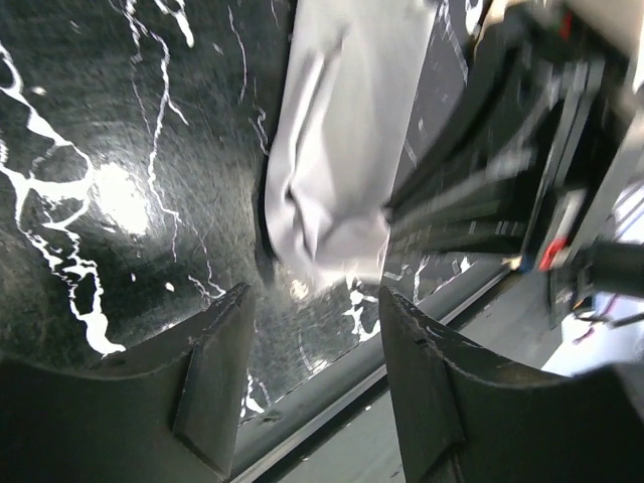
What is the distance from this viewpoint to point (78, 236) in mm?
142

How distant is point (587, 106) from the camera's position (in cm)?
13.1

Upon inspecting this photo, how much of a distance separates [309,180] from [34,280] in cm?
12.1

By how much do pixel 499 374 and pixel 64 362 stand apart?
14.8 cm

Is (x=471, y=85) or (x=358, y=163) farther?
(x=358, y=163)

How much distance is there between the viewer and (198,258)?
17.2 cm

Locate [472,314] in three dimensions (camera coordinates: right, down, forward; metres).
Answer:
(0.123, 0.057, 0.323)

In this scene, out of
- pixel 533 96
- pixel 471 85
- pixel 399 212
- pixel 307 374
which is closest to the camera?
pixel 533 96

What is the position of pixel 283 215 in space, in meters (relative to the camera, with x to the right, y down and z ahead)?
(-0.019, -0.014, 0.190)

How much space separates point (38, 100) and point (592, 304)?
1.849 ft

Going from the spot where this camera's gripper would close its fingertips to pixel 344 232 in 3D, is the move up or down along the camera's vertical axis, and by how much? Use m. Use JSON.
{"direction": "up", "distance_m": 0.025}

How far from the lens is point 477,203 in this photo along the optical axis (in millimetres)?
179

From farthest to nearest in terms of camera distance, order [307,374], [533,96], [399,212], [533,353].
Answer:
1. [533,353]
2. [307,374]
3. [399,212]
4. [533,96]

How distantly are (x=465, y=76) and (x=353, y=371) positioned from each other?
0.219 metres

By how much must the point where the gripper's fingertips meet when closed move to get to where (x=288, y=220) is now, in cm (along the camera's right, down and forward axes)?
(-1.5, -3.1, 4.2)

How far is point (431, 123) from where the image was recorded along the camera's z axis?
0.261m

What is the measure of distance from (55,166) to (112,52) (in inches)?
1.83

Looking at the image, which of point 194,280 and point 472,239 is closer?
point 194,280

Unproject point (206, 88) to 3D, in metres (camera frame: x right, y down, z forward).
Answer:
(-0.049, -0.067, 0.165)

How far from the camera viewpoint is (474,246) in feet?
0.650

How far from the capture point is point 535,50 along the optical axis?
0.131 m

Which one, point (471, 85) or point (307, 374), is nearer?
point (471, 85)

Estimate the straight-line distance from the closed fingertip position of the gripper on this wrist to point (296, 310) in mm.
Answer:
62

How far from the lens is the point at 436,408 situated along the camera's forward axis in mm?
80

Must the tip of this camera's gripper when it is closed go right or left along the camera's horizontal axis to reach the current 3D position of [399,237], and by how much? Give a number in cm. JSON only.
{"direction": "right", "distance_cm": 4.0}

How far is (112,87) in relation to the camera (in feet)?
0.471

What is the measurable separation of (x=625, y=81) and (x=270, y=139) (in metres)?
0.136
